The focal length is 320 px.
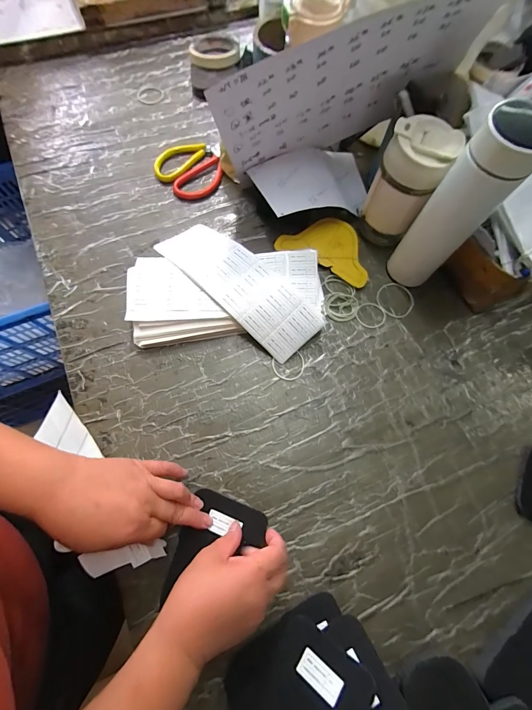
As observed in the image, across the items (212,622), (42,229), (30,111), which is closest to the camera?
(212,622)

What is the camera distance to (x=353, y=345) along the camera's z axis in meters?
0.451

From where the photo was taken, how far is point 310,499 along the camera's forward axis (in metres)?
0.388

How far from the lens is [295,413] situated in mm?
420

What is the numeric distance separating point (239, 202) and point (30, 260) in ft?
2.417

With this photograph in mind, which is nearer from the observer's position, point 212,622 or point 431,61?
point 212,622

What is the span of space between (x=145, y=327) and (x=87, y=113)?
443 mm

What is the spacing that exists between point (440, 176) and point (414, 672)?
1.704 ft

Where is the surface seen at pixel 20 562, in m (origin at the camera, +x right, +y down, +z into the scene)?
(-0.275, 0.232, 0.357)

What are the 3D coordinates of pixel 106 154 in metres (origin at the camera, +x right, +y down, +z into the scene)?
(-0.269, -0.338, 0.538)

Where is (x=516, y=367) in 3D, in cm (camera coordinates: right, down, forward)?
(34.9, 1.7, 44.5)

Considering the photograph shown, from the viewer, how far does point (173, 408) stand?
41.6 centimetres

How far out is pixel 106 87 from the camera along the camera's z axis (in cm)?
58.5

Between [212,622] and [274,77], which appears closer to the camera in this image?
[212,622]

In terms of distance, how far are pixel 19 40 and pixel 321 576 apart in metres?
0.978

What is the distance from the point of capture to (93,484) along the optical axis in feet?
0.961

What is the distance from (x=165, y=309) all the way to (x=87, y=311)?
11.9cm

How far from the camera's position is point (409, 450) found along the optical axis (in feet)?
1.340

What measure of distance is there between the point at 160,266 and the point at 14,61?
0.540m

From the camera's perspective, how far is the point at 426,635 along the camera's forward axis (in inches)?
13.64

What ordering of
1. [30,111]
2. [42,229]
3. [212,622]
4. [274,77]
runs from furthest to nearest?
[30,111]
[42,229]
[274,77]
[212,622]

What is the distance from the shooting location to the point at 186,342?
444mm
